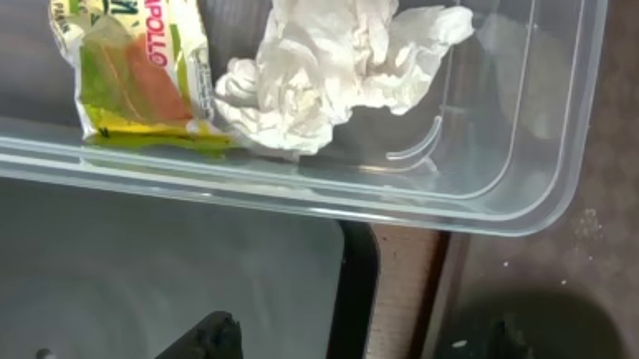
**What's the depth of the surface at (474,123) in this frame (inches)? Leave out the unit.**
9.3

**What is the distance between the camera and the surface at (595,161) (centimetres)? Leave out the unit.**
25.7

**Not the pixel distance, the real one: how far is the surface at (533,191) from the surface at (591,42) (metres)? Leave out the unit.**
0.047

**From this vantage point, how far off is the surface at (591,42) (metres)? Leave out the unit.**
0.151

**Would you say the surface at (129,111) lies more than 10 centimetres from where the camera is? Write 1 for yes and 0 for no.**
1

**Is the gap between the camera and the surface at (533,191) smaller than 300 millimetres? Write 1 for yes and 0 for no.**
1

